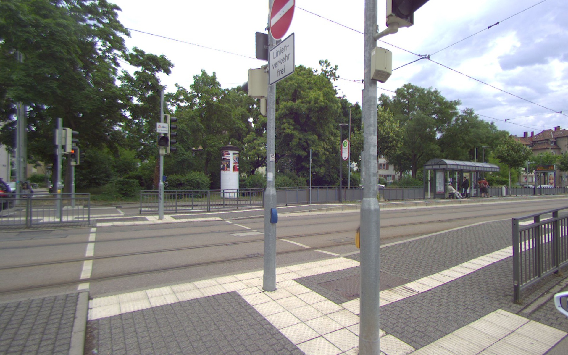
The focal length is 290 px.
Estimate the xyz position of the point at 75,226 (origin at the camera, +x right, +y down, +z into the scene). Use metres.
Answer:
(-6.19, 1.31, 8.56)

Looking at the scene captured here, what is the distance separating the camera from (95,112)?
17.2m

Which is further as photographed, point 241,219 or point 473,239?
point 241,219

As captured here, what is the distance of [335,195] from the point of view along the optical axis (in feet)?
58.2

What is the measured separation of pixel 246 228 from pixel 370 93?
22.7 ft

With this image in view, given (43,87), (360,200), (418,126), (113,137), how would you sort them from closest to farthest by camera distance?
(360,200) → (43,87) → (113,137) → (418,126)

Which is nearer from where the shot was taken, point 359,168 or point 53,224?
point 359,168

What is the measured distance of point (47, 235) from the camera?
23.4 feet

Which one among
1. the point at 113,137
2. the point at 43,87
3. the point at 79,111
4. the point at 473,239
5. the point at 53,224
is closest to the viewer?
the point at 473,239

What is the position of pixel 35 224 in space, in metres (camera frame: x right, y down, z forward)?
(-7.41, 1.26, 8.60)

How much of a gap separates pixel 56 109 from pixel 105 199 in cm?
565

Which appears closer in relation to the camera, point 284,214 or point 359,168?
point 359,168

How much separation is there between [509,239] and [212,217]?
353 inches

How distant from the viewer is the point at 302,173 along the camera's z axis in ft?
88.5

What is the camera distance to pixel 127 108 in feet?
55.4

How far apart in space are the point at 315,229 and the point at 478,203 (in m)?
14.8

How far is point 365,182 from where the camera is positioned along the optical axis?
2350 mm

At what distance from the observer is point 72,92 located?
1467 centimetres

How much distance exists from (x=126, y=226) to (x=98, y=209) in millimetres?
6390

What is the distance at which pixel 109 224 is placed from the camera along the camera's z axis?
8976mm

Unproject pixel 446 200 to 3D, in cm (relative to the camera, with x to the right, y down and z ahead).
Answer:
(1055, 133, 1916)

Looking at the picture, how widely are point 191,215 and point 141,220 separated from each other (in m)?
1.98

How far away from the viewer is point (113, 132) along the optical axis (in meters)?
24.5
